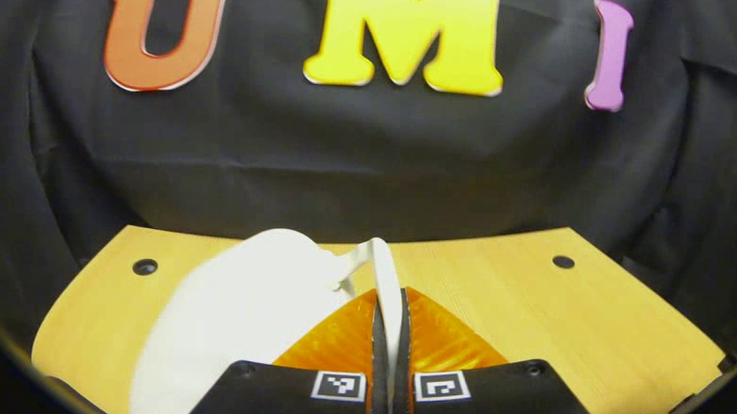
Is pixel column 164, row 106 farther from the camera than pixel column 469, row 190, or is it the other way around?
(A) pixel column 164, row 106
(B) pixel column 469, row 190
B
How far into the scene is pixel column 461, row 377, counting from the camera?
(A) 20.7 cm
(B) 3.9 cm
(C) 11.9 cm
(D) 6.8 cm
D
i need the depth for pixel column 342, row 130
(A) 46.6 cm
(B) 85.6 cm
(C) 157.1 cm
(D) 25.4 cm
A
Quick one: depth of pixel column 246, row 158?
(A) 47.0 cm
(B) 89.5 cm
A
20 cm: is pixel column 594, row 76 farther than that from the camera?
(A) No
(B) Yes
B
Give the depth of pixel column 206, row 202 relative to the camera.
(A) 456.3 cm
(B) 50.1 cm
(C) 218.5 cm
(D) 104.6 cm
B
